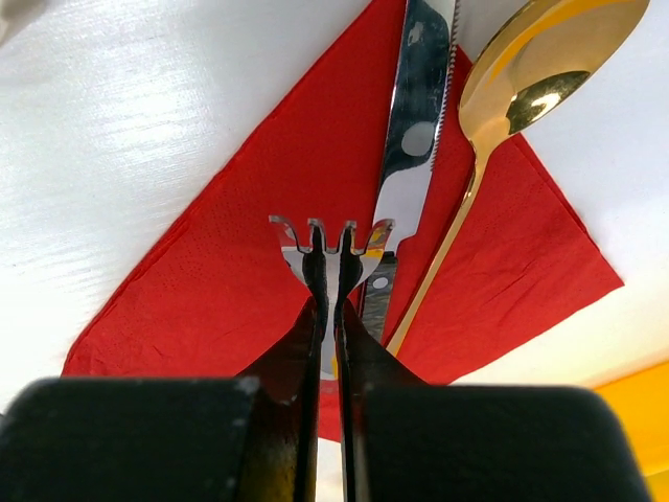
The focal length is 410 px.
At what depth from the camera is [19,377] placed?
0.183 meters

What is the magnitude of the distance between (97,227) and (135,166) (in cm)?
2.8

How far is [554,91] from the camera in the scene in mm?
106

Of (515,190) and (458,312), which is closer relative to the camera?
(515,190)

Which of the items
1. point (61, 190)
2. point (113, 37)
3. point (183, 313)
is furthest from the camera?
point (183, 313)

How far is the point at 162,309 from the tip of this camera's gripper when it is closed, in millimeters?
67

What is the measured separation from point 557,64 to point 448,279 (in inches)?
3.97

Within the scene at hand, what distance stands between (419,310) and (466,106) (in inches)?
4.23

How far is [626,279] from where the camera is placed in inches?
8.20

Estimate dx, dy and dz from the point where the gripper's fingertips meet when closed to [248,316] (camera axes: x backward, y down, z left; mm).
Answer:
(-25, 10, 35)

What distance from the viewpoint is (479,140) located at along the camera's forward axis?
123 millimetres

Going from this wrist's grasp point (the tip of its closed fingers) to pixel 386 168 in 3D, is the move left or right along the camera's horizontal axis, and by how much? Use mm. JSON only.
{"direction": "right", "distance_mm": 18}

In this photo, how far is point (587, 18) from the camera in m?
0.088

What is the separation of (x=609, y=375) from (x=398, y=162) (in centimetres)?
28.3

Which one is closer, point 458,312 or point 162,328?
point 162,328

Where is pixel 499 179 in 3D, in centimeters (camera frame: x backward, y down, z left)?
(-14.2, -2.5, -5.7)

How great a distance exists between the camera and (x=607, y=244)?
0.600ft

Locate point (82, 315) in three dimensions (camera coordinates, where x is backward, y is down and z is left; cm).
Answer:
(-15.9, 2.5, 10.0)

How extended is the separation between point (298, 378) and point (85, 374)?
0.155 meters

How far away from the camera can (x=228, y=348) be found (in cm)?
19.0

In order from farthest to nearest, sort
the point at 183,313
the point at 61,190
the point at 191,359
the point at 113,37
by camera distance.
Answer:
the point at 191,359, the point at 183,313, the point at 61,190, the point at 113,37

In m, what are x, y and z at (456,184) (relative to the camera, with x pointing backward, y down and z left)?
(-0.140, -0.023, -0.041)

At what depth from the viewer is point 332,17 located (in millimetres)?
97

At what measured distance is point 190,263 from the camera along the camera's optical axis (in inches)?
5.75

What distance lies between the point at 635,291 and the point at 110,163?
0.824 ft

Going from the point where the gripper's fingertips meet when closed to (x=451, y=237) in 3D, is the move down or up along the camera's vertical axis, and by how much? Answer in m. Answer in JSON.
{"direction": "up", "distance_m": 0.023}

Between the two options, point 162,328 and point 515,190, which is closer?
point 515,190
